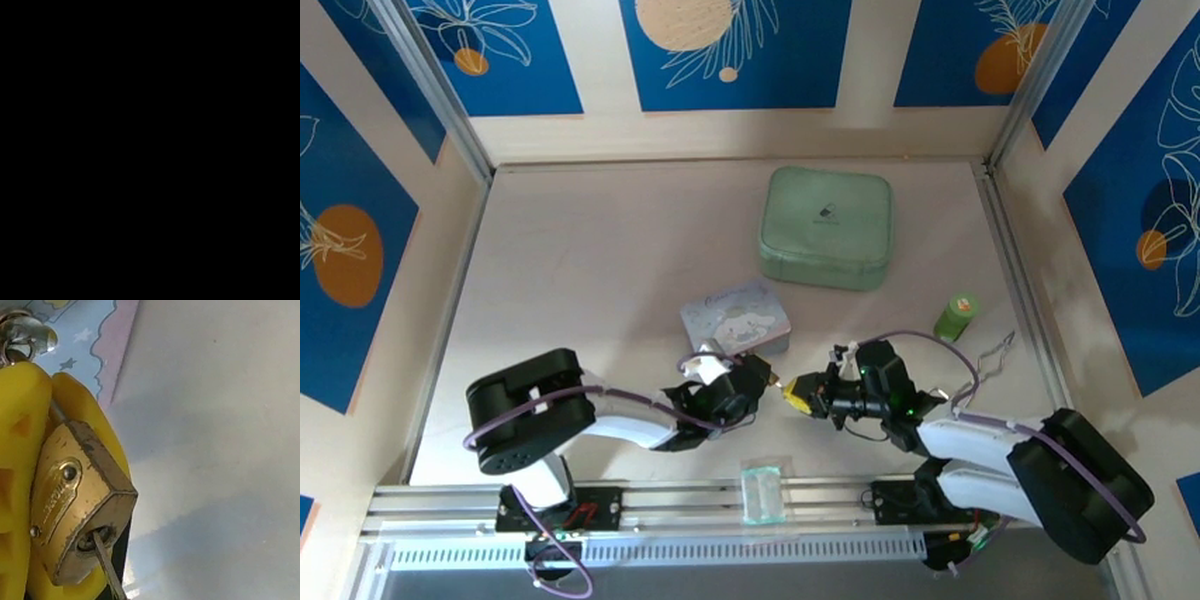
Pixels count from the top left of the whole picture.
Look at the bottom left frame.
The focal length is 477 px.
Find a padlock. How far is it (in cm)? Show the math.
Pixel: (76, 505)
Edge pixels: (63, 585), (97, 437)
Span in the image = sqrt((97 - 63)**2 + (585 - 437)**2) = 152 px
Physical span ~ 3.5 cm
Distance from the camera = focal length * physical span / span in the image = 477 * 3.5 / 152 = 11.0 cm
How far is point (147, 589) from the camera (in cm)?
29.6
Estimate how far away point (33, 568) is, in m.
0.121
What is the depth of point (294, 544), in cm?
13.0
